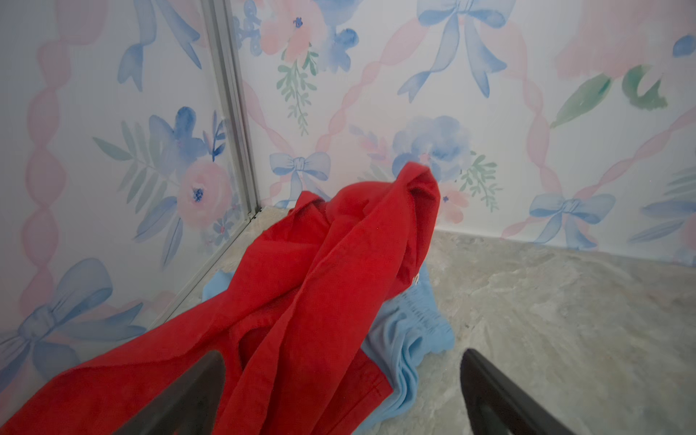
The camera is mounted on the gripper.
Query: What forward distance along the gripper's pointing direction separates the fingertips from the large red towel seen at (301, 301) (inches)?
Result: about 4.2 in
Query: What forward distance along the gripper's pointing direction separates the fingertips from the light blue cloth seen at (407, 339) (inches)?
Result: about 5.1 in
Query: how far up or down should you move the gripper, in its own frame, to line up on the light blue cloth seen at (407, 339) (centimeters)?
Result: 15.0 cm down
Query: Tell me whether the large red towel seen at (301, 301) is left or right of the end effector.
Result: left
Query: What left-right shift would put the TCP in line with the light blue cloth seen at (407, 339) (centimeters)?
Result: 7.5 cm to the right
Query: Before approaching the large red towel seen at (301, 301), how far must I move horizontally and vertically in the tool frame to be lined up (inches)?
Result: 1.4 in to the left; 2.9 in down
